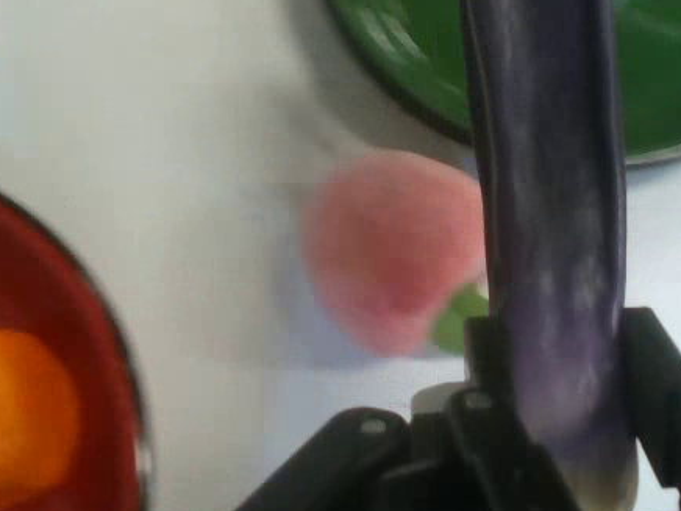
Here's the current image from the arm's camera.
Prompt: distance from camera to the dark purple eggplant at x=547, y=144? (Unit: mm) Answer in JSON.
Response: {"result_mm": 172}

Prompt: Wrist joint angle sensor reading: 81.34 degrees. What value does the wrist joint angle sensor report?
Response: The wrist joint angle sensor reports 81.34 degrees.

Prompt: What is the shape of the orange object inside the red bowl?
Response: The orange object inside the red bowl appears to be round.

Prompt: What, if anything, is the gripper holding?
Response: A long purple eggplant

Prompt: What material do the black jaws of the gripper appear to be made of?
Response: The black jaws of the gripper appear to be made of plastic.

